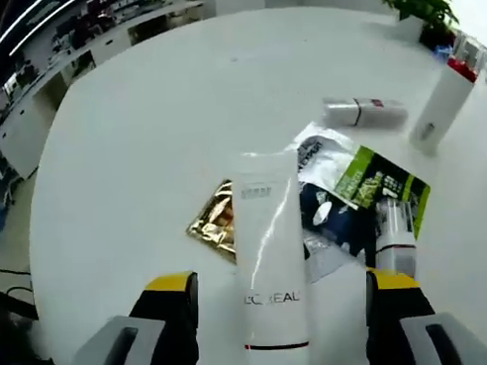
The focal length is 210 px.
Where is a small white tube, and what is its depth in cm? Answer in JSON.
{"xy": [267, 225], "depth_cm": 14.2}
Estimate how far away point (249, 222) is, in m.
0.143
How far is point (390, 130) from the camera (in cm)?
24.2
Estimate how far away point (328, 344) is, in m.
0.117
